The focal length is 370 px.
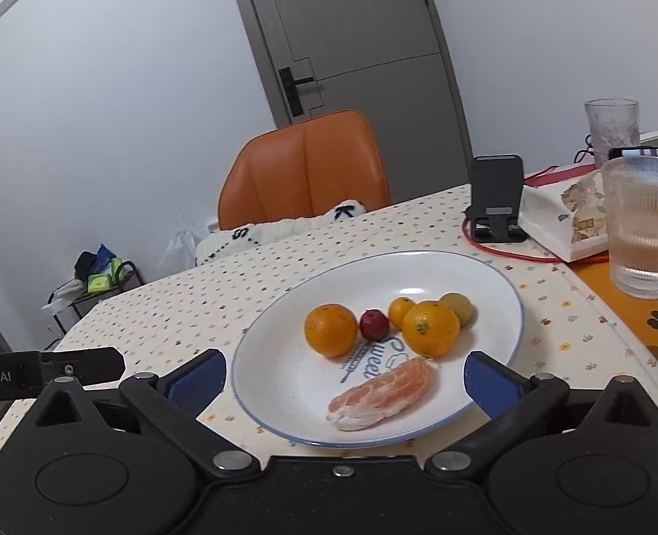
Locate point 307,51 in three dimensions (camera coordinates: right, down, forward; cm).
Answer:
(-10.7, -98.5, 150.7)

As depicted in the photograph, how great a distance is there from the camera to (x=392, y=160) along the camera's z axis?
173.7 centimetres

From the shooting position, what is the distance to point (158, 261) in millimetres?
1910

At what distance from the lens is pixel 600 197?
0.26m

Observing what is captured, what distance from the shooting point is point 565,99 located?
820 millimetres

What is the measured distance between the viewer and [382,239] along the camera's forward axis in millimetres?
468

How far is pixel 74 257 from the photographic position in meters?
1.88

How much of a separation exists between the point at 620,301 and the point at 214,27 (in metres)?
1.85

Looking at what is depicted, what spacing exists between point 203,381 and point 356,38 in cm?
176.1

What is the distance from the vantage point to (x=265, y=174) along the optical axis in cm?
92.3

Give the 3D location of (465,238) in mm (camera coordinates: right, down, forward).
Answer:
(156, -33, 407)

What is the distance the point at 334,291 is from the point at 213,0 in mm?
1747

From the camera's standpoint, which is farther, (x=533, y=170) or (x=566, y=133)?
(x=533, y=170)

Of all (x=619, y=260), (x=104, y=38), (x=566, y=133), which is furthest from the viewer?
(x=104, y=38)

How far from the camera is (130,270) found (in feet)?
6.07

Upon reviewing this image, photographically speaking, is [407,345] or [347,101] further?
[347,101]

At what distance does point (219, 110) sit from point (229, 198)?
36.55 inches

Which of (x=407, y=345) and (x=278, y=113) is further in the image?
(x=278, y=113)

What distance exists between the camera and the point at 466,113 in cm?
159.1

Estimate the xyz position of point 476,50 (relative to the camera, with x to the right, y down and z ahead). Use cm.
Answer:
(58.6, -87.1, 123.1)

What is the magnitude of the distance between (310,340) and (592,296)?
0.23 meters

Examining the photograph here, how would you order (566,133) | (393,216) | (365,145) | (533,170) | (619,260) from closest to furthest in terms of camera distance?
1. (619,260)
2. (393,216)
3. (365,145)
4. (566,133)
5. (533,170)

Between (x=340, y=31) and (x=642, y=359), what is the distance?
1.74m
